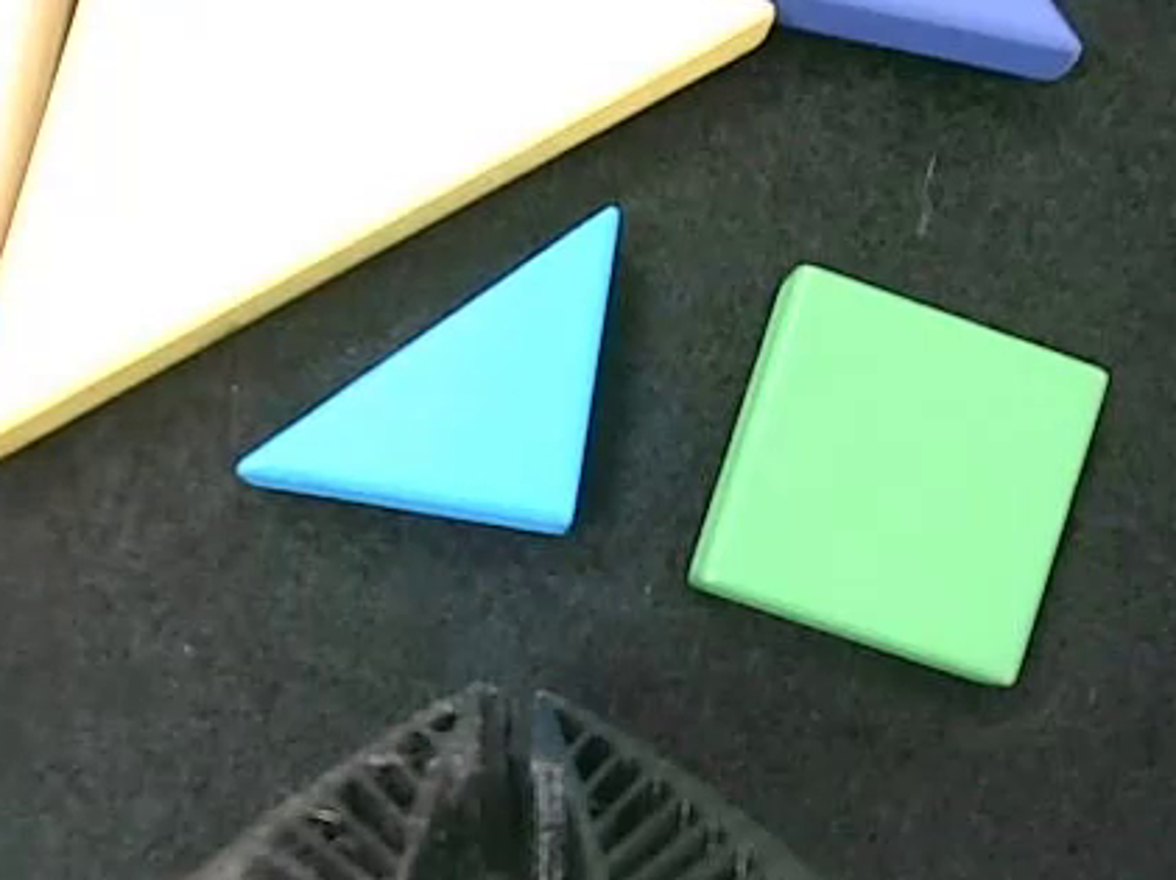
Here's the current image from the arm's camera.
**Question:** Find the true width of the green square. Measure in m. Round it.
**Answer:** About 0.04 m across.

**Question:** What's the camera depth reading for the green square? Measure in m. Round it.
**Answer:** About 0.13 m.

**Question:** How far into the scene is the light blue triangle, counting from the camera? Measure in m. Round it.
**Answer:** Roughly 0.13 m.

